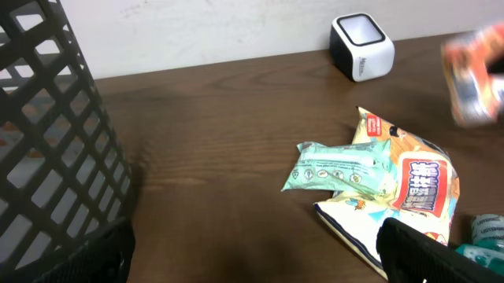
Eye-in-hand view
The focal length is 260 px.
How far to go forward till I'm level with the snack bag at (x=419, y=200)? 13.4 cm
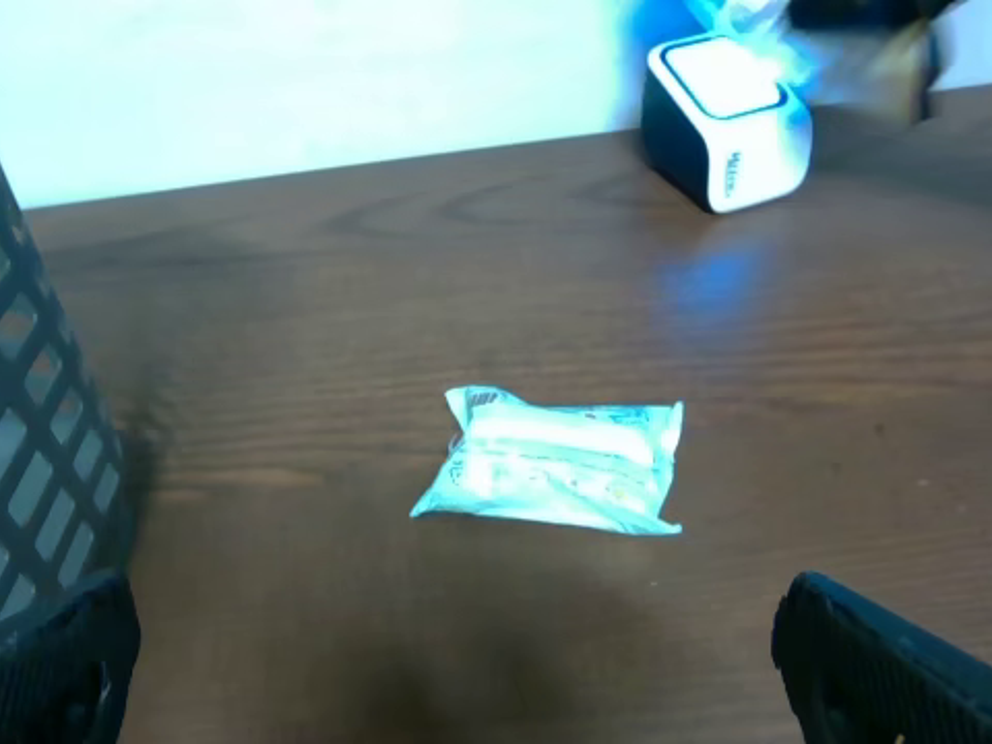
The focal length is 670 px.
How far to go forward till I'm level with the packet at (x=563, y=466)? 19.6 cm
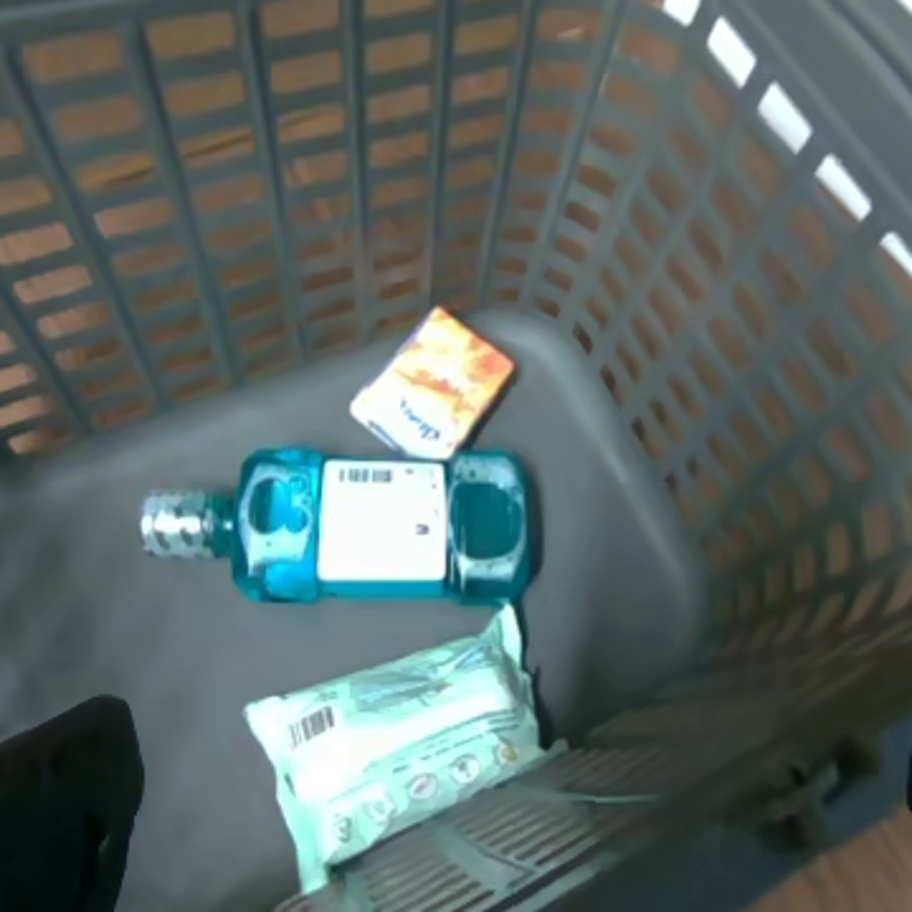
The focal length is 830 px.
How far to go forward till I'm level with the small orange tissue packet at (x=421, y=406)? 31.3 cm
